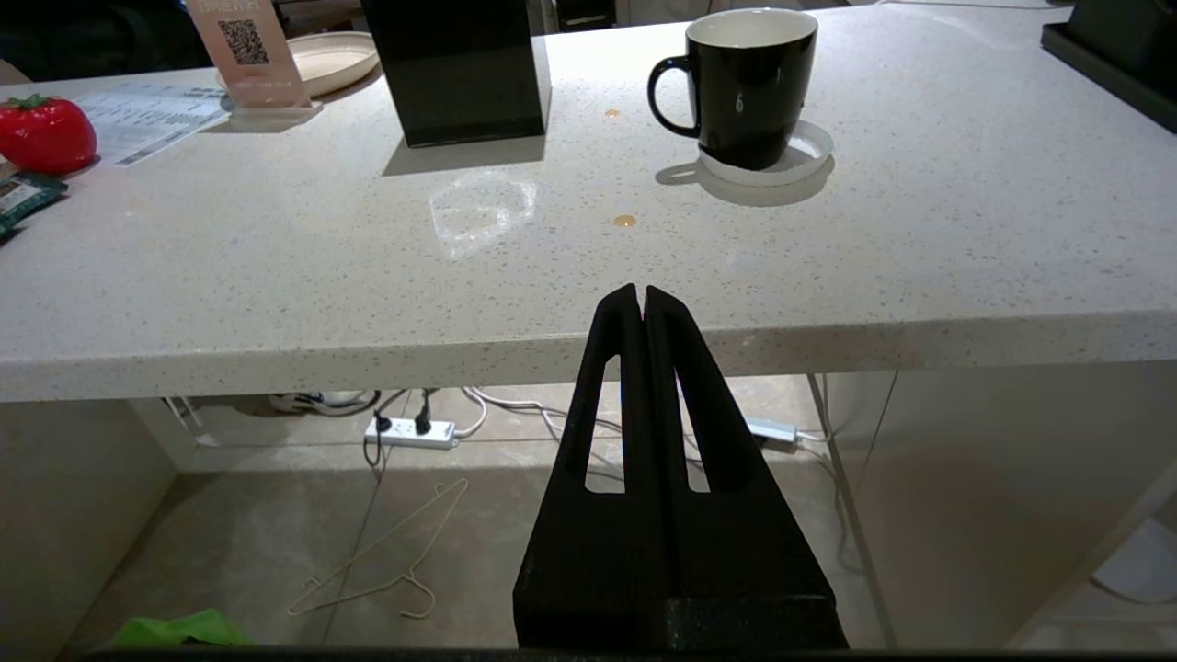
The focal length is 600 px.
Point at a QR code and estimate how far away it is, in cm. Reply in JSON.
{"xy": [239, 30], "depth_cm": 56.5}
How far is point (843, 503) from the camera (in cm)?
117.7
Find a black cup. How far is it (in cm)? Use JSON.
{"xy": [746, 62], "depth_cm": 39.8}
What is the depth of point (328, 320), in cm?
35.7
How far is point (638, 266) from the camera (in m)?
0.381
